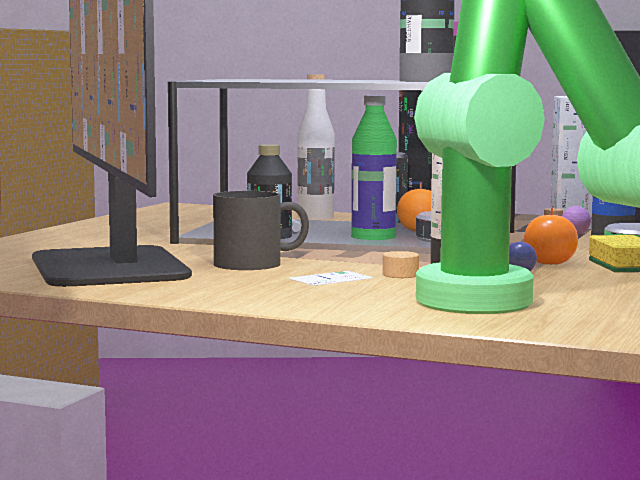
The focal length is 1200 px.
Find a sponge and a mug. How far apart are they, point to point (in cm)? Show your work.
Sponge: pixel (616, 252), depth ≈ 145.9 cm
Mug: pixel (251, 229), depth ≈ 146.2 cm
Gap across the image ≈ 44.4 cm
Depth gap = 146.2 - 145.9 = 0.3 cm
Straight-line distance = √(gap across the image² + depth gap²) = √(44.4² + 0.3²) = 44.4 cm
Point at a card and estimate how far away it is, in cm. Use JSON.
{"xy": [330, 278], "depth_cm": 141.3}
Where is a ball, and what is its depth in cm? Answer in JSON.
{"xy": [522, 255], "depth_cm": 142.4}
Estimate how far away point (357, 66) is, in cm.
444.5
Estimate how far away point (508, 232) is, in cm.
125.2
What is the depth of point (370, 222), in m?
1.657
